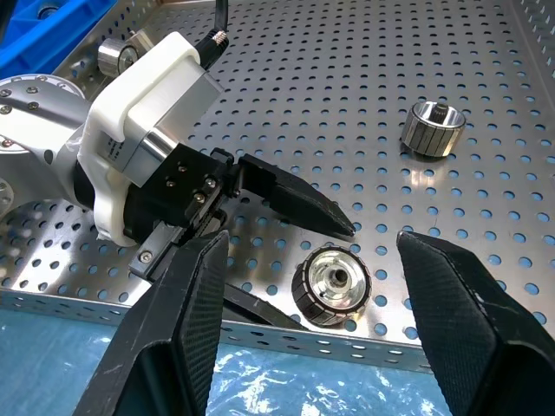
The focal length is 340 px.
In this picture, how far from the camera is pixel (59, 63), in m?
0.339 metres

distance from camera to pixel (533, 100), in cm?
25.3 centimetres

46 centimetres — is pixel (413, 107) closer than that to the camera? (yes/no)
yes

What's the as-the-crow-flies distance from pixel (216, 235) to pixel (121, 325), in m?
0.036 metres

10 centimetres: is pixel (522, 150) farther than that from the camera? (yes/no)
yes

